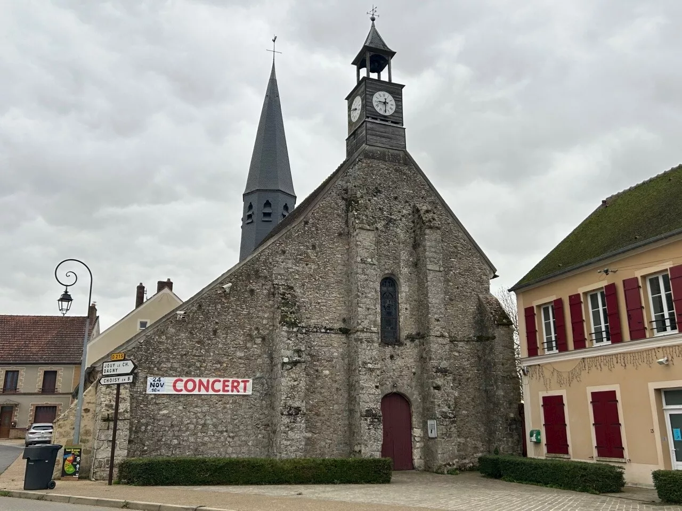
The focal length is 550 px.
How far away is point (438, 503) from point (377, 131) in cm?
1340

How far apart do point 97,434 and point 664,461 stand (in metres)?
12.7

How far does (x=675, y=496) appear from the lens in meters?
9.89

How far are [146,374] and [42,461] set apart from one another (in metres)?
3.51

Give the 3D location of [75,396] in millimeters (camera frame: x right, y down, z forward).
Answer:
(-10368, 5533, 21547)

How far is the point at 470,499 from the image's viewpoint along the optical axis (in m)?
10.8

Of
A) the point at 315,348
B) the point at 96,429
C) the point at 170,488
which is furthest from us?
the point at 315,348

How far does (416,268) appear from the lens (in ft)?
61.0

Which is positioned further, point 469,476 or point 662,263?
point 469,476

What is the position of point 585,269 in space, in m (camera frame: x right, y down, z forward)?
(6.22, 0.35, 13.99)

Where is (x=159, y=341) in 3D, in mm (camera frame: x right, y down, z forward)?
(-4865, 2322, 14773)

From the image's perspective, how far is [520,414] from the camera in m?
17.3

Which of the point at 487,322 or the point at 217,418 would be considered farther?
the point at 487,322

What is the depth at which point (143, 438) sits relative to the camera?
46.3 feet

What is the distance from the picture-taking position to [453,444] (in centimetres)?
1644

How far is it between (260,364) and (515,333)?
829 inches

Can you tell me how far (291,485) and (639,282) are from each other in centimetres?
913

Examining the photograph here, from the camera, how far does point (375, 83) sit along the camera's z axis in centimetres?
2055

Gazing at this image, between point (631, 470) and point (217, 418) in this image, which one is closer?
point (631, 470)

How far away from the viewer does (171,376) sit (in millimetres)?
14734

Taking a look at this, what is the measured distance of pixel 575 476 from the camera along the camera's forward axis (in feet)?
39.8

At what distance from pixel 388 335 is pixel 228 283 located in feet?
17.8

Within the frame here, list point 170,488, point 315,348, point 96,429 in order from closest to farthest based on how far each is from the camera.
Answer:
point 170,488
point 96,429
point 315,348
